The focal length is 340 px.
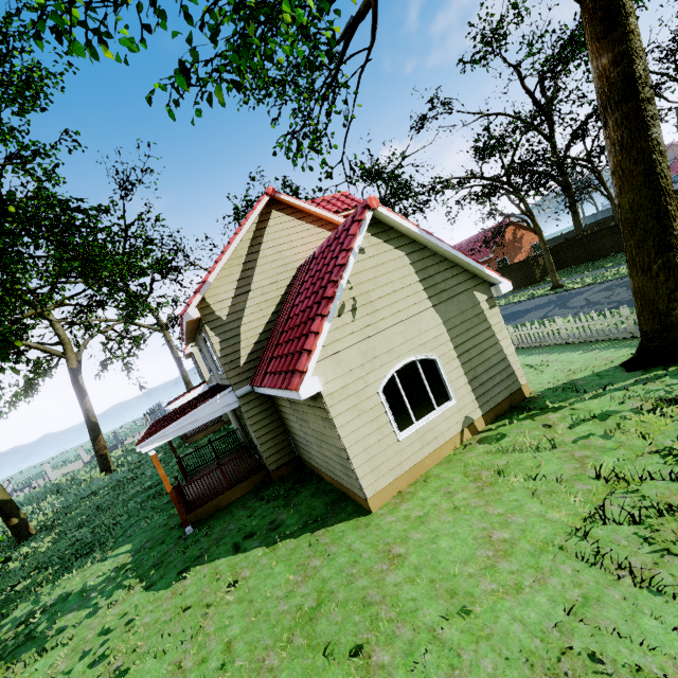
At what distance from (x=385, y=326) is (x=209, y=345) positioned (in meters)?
7.71

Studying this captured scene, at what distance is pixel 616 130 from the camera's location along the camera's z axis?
26.2ft

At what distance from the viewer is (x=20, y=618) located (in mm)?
9719

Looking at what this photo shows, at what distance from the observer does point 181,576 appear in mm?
8344

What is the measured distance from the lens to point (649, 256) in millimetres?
8164

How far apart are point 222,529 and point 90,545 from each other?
7273 mm

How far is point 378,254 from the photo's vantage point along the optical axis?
8.38 meters

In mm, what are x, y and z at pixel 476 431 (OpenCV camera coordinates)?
(3658, 2472, 9039)

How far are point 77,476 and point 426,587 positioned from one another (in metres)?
36.1

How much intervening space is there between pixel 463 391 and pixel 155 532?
11298mm

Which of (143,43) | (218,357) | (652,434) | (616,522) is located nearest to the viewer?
(616,522)

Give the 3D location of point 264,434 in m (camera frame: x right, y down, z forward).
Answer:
(-2.57, 3.29, 11.65)

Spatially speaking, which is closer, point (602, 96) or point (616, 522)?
point (616, 522)

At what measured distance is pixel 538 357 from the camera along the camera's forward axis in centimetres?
1271

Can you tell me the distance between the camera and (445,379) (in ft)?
28.8

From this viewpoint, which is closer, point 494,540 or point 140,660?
point 494,540

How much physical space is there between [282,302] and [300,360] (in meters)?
5.66

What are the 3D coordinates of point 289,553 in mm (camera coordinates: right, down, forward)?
(-1082, 4714, 7449)

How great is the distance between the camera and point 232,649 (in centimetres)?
562

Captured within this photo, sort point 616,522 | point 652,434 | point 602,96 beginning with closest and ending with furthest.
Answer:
point 616,522
point 652,434
point 602,96

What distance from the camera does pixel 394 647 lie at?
4531 millimetres

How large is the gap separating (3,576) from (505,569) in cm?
1886

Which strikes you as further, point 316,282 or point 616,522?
point 316,282
